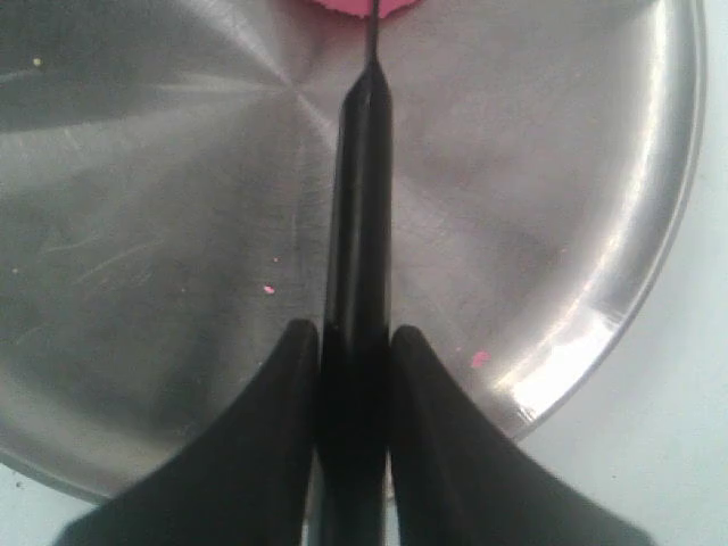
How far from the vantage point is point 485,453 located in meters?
0.075

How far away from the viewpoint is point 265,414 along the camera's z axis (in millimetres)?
85

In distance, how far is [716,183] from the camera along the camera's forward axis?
19.8 centimetres

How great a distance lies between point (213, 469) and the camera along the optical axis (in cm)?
7.1

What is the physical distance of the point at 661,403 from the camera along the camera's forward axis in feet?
0.647

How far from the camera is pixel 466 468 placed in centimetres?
7.2

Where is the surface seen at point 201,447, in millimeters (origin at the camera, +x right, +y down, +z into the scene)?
(-22, 27, 77)

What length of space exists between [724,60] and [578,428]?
137 mm

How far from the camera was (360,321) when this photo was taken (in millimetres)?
114

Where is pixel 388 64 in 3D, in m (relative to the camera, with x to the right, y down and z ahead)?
(0.008, -0.058, 0.179)

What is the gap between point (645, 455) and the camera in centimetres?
19.6

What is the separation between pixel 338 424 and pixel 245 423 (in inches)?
1.24

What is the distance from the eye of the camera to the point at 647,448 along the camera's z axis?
0.645 feet

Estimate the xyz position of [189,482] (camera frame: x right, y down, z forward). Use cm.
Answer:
(-2.1, 2.8, 6.8)

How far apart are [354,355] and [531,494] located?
51 mm
